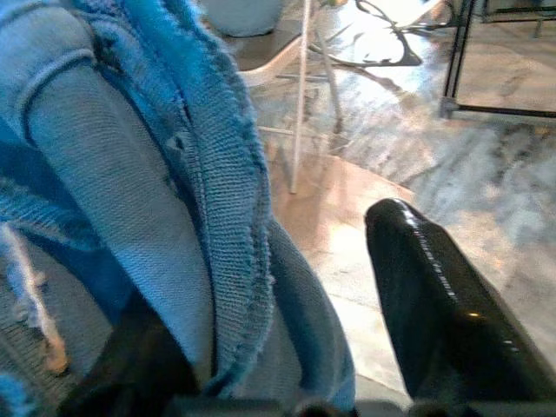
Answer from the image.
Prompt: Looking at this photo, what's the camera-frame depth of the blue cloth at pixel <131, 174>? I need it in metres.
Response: approximately 0.064 metres

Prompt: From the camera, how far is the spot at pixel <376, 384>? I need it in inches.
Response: approximately 28.0 inches

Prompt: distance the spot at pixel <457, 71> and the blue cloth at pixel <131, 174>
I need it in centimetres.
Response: approximately 124.5 centimetres

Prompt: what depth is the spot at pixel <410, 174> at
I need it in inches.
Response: approximately 40.8 inches

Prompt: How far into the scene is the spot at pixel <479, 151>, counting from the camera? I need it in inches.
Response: approximately 40.8 inches

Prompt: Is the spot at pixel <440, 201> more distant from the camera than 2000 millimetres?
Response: nope

